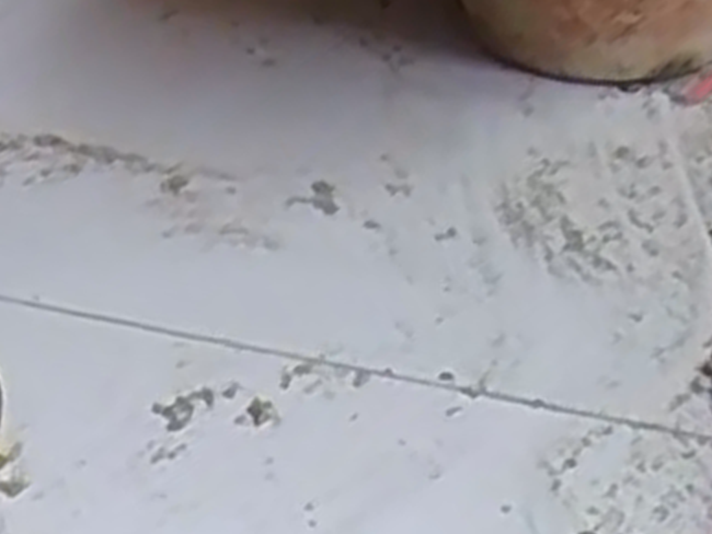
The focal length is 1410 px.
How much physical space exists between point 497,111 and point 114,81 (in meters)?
0.198

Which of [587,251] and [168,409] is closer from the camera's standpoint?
[168,409]

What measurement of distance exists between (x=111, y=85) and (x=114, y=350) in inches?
8.19

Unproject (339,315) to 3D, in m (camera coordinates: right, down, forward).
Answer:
(-0.007, 0.020, 0.575)

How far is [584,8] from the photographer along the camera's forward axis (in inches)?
26.62

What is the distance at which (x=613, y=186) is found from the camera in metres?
0.652

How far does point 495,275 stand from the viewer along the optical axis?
0.596 meters

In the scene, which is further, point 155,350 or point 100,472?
point 155,350

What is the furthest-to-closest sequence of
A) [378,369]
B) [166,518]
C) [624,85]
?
[624,85], [378,369], [166,518]

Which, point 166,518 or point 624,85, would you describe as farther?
point 624,85

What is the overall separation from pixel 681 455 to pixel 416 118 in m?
0.248

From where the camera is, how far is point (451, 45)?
77.0cm

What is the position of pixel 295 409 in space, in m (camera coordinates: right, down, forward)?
(-0.023, 0.054, 0.533)

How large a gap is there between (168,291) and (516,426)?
6.31 inches

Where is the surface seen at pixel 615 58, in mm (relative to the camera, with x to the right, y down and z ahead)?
(128, -104, 703)

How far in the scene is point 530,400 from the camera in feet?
1.748

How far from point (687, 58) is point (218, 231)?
0.849ft

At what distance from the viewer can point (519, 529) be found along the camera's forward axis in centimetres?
48.3

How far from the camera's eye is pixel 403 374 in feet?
1.795

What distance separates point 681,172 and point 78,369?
0.958 ft

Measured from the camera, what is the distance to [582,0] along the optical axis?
67.4 cm

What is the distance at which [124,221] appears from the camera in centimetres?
62.9

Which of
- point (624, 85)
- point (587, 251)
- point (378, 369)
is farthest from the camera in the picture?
point (624, 85)
